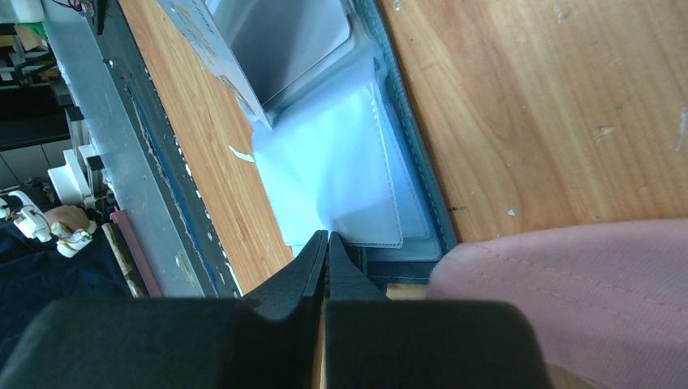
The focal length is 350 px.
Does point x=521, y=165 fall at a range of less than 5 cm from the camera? no
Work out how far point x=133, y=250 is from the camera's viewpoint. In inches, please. approximately 25.5 in
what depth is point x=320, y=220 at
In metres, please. approximately 0.148 m
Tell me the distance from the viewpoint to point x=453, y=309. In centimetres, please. approximately 3.3 cm
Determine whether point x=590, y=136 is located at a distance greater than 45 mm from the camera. yes
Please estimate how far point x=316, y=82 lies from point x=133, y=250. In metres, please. approximately 0.661 m
